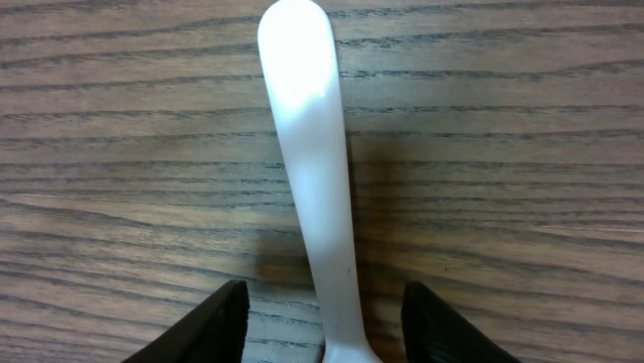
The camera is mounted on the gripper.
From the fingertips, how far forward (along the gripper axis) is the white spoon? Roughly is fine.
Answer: About 3 cm.
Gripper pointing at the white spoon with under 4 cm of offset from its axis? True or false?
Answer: False.
